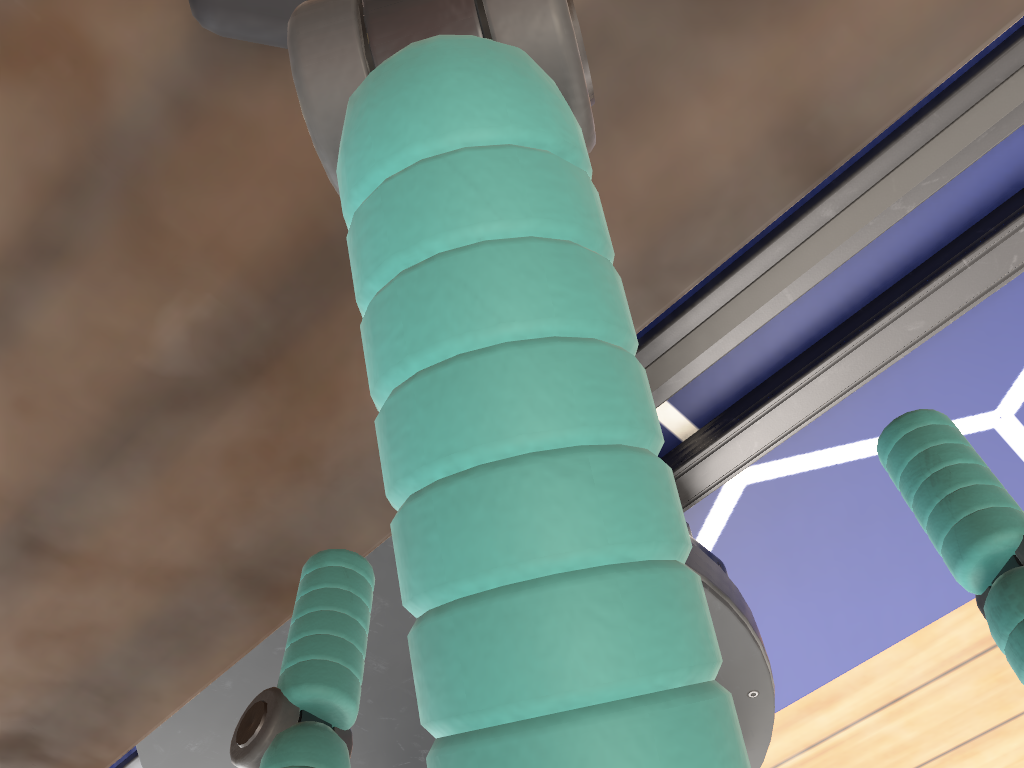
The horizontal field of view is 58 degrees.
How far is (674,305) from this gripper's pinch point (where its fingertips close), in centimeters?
54.9

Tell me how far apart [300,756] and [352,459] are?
0.086 metres

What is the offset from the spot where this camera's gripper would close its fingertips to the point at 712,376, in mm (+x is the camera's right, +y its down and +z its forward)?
(151, -3, 573)

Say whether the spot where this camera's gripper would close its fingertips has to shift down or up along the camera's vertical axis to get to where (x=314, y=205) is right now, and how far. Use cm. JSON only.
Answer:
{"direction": "up", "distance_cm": 3.4}

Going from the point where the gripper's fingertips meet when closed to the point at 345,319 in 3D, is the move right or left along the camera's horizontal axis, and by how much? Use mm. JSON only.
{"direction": "left", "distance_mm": 50}

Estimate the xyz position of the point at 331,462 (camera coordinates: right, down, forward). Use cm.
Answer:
(-4.5, 2.0, 23.0)

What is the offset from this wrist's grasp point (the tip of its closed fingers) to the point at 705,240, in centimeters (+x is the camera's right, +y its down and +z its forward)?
(2.9, -2.8, 2.4)

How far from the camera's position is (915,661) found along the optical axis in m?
0.986

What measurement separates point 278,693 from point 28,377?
0.329 feet

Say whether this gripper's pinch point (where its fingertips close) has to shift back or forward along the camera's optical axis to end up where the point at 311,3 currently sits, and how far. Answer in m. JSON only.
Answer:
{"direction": "back", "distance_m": 0.115}

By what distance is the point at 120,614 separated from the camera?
10.12 inches

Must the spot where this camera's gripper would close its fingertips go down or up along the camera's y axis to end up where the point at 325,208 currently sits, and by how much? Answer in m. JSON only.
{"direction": "up", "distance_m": 0.034}

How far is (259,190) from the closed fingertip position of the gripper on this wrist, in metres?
0.076

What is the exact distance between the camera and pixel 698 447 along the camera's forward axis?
76.7 cm

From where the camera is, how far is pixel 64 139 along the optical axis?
0.596 ft

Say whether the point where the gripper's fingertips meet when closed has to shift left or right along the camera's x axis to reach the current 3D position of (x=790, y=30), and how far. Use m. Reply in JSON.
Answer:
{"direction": "right", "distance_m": 0.041}

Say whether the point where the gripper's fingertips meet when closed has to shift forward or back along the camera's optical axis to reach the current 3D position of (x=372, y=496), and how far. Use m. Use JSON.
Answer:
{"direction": "forward", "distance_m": 0.061}

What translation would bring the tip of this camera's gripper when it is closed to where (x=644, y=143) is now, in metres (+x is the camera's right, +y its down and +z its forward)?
(0.014, -0.046, 0.012)

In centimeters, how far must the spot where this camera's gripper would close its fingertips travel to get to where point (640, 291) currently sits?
3.9

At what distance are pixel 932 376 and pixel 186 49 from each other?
0.716 meters
